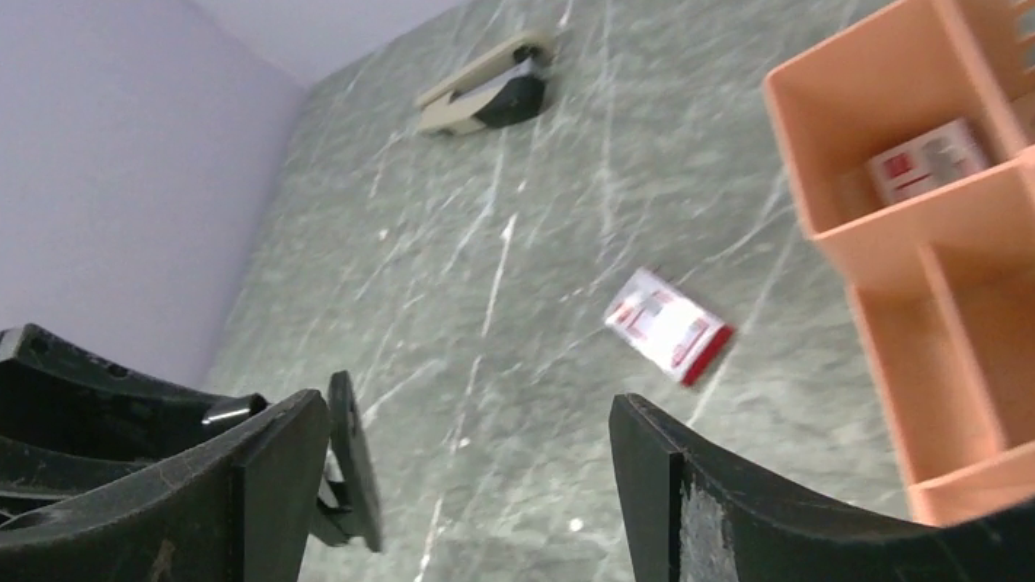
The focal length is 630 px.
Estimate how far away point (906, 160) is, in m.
0.28
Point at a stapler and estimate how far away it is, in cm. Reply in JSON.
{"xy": [492, 95], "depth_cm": 51.2}
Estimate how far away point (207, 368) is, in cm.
82.4
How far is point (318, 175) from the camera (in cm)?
77.8
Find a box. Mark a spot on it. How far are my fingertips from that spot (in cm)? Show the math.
Where the fingertips would meet: at (468, 405), depth ≈ 14.9 cm
Box: at (664, 325), depth ≈ 34.6 cm
Forward = object depth - fingertip depth = 34.6 - 14.9 = 19.7 cm
Right of the fingertips ≈ 9.9 cm
Down from the fingertips ≈ -1.9 cm
Distance = √(forward² + right² + down²) = √(19.7² + 9.9² + (-1.9)²) = 22.1 cm
